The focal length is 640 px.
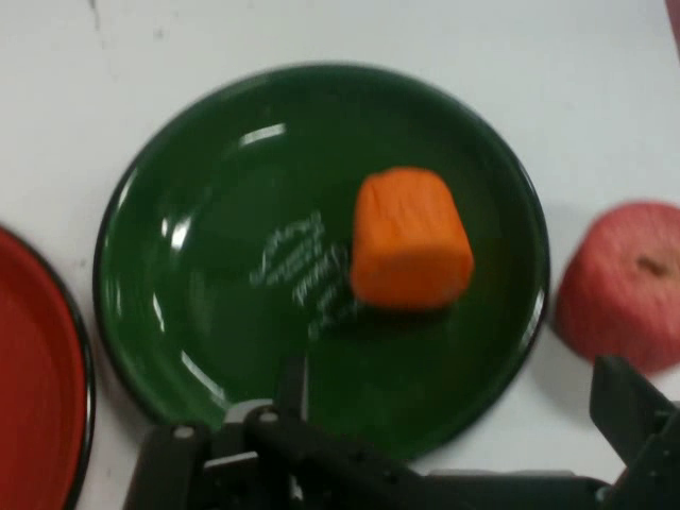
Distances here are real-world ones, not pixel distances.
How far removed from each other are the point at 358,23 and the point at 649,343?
25.5cm

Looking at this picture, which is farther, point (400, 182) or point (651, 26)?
point (651, 26)

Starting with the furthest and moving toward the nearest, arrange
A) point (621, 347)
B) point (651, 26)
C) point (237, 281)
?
1. point (651, 26)
2. point (237, 281)
3. point (621, 347)

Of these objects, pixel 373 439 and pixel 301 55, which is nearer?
pixel 373 439

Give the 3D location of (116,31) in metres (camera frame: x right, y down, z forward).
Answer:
(-0.142, -0.141, 0.409)

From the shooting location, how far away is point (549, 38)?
1.279 ft

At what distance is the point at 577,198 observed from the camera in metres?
0.342

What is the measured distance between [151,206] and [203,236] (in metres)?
0.030

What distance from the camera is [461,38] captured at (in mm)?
394

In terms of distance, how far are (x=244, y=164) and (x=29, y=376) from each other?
0.150 meters

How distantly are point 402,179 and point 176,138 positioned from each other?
126 millimetres

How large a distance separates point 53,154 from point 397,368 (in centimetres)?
23.1

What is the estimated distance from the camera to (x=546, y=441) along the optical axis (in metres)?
0.289

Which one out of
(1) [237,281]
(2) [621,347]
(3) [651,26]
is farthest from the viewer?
(3) [651,26]

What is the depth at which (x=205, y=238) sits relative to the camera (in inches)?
13.28

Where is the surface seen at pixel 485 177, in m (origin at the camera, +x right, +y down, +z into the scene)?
(0.074, -0.039, 0.330)

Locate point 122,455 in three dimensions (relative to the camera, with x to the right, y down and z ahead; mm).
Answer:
(-100, 92, 297)

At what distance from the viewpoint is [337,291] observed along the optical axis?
1.059ft

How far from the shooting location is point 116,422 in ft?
0.995

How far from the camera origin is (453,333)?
1.010 ft

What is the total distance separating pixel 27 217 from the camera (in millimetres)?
354

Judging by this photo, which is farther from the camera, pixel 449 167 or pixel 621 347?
pixel 449 167

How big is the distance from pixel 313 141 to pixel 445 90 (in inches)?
3.37
